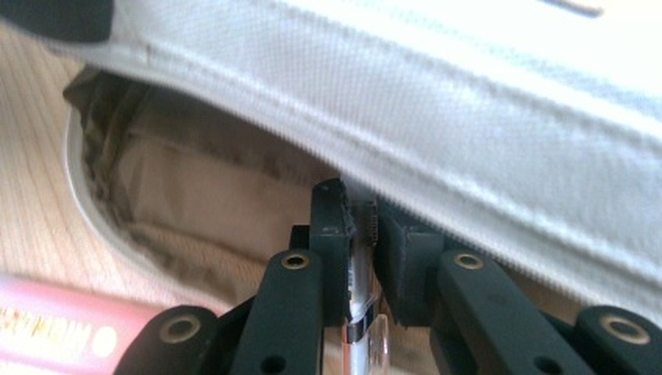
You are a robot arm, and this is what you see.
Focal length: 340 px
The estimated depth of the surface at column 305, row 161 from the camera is 13.5 centimetres.
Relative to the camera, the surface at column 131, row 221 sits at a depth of 12.8 centimetres.
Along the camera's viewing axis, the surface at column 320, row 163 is 13.1 centimetres out.
